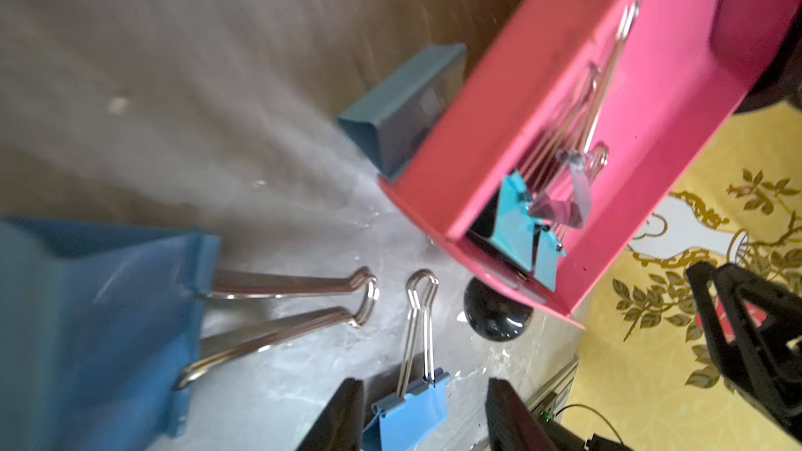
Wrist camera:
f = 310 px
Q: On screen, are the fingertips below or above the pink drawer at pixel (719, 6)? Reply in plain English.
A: In the image, the fingertips are below the pink drawer at pixel (719, 6).
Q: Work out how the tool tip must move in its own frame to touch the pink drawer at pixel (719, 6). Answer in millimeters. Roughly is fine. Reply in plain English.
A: 161 millimeters right, 108 millimeters up and 136 millimeters forward, relative to the hand.
